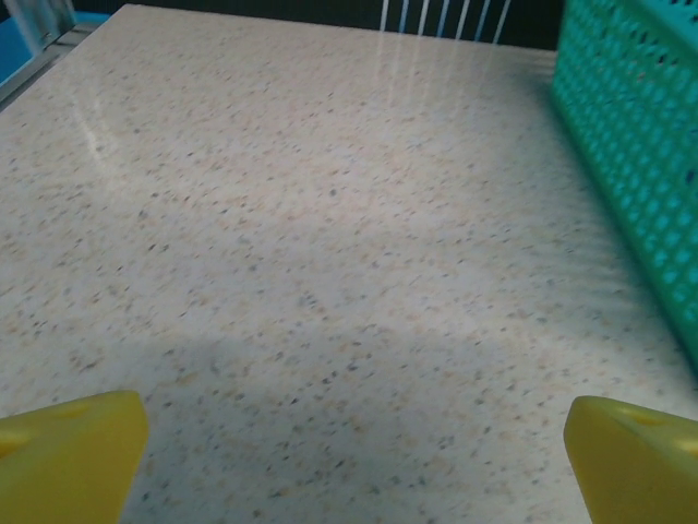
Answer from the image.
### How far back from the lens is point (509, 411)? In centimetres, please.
16.9 centimetres

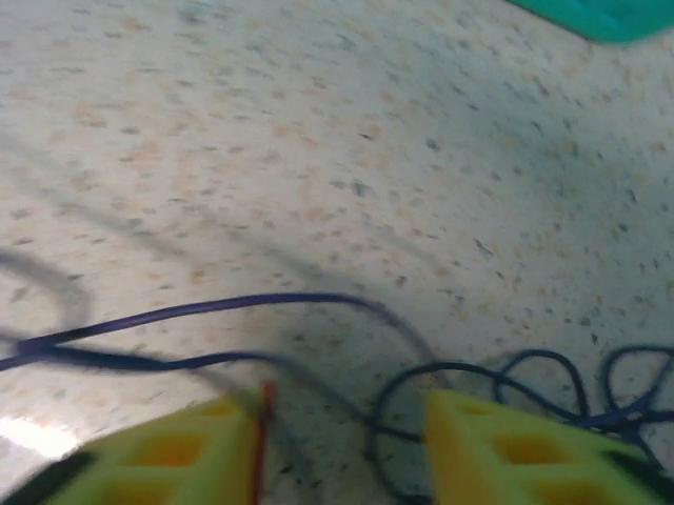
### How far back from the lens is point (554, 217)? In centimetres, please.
12.3 centimetres

